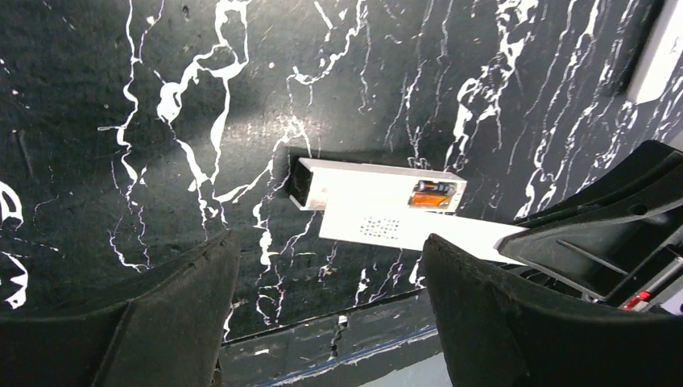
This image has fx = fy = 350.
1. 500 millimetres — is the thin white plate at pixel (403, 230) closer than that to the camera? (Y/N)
Y
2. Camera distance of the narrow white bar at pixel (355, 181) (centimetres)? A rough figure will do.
From where the picture was taken, the narrow white bar at pixel (355, 181) is about 23 centimetres away.
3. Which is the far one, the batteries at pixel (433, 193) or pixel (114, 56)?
Looking at the batteries at pixel (433, 193) and pixel (114, 56), the one further back is the batteries at pixel (433, 193).
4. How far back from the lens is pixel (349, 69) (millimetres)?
The camera sees pixel (349, 69) at a depth of 219 millimetres.
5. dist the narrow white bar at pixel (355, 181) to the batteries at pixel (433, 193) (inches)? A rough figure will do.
As the crow flies, the narrow white bar at pixel (355, 181) to the batteries at pixel (433, 193) is 3 inches.
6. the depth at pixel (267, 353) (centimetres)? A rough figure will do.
Pixel (267, 353) appears at a camera distance of 31 centimetres.
